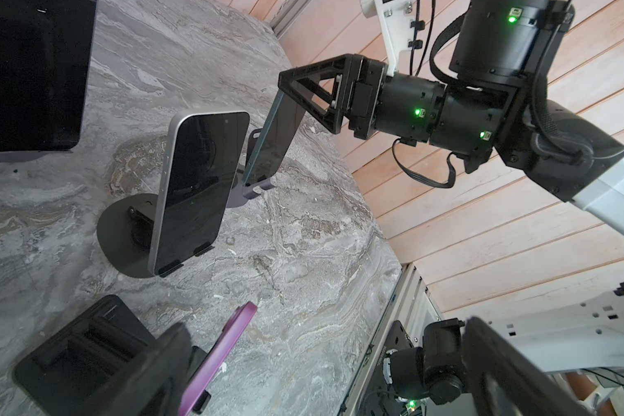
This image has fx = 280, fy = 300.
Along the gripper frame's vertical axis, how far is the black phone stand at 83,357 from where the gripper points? Down 0.099m
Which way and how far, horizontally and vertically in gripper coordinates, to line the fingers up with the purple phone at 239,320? Left 0.050m; down 0.053m
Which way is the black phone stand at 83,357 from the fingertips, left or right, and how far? Left 0.165m
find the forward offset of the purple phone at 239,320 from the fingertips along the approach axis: 0.044m
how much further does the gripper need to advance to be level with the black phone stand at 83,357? 0.052m
